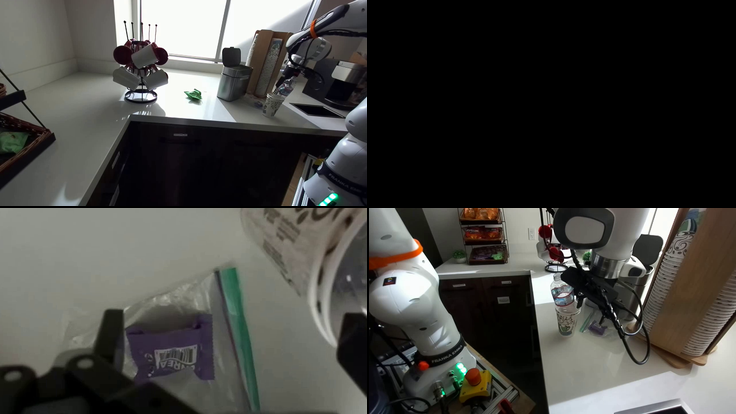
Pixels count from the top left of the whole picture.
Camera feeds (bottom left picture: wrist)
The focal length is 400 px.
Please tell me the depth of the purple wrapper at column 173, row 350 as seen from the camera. 27.6 centimeters
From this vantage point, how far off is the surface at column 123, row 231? 24.8 centimeters
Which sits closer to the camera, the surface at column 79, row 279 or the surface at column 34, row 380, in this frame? The surface at column 34, row 380
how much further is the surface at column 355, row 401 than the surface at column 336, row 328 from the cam 22.2 centimeters
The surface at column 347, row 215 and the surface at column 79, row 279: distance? 16.5 centimeters
